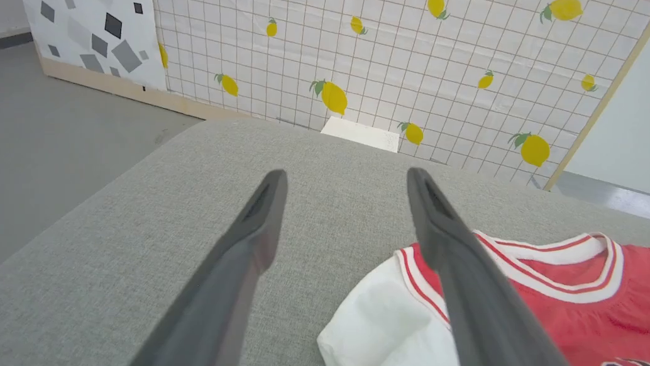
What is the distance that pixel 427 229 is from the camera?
0.083m

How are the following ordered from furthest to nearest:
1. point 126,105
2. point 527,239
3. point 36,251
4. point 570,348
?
point 126,105 > point 527,239 > point 36,251 > point 570,348

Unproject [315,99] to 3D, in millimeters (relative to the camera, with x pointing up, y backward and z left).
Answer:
(254, -905, 27)

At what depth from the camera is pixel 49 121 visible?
970 mm

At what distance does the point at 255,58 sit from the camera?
87.5cm

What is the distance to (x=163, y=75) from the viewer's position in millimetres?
993

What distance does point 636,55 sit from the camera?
0.628 metres

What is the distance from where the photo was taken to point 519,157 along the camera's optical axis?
0.847 m

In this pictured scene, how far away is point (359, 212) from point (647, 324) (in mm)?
243

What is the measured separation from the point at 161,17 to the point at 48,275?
0.899m

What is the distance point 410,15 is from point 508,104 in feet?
1.142

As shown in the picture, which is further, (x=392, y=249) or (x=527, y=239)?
(x=527, y=239)

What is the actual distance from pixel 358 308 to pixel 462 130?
30.11 inches

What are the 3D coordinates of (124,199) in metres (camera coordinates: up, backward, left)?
(-0.015, -0.297, 0.192)

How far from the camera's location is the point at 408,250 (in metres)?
0.248

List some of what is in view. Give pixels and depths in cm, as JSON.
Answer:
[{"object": "lemon-print grid wall", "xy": [374, 37], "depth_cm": 75.7}]

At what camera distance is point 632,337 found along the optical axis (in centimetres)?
21.8

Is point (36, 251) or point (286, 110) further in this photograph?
point (286, 110)
